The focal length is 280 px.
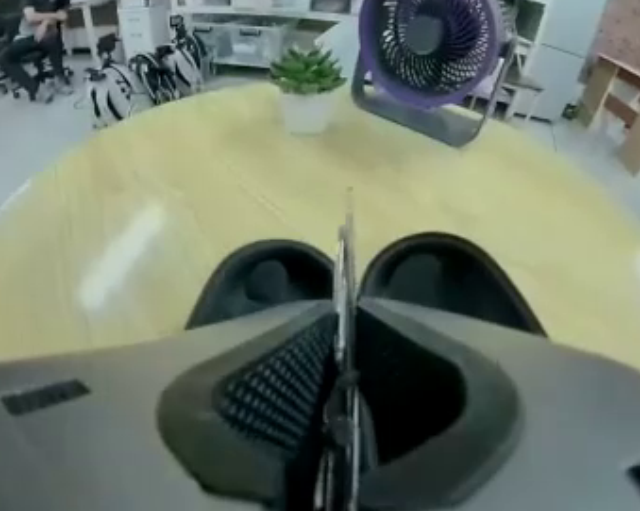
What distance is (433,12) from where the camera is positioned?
17.9 cm

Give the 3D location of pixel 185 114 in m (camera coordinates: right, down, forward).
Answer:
(-0.158, -0.151, 0.280)

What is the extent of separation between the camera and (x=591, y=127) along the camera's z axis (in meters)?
1.893

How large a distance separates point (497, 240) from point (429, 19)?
203 millimetres

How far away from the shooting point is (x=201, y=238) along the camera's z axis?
0.183 metres

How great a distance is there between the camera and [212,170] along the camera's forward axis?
0.223 meters

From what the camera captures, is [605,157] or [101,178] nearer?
[101,178]

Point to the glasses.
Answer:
[331,483]

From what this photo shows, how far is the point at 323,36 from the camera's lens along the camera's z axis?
1134mm

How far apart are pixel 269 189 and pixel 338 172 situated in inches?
2.34

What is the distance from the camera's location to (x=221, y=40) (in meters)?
1.723

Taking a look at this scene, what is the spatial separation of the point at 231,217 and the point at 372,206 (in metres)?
0.101

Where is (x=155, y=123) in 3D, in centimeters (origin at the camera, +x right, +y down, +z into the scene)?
(-18.5, -13.1, 26.6)

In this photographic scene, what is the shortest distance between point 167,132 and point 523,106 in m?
2.632

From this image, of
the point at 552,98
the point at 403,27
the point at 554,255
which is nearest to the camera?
the point at 554,255

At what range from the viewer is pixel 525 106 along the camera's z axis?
1.785 m

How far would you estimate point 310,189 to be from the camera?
0.213 meters

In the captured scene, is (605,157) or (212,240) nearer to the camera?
(212,240)
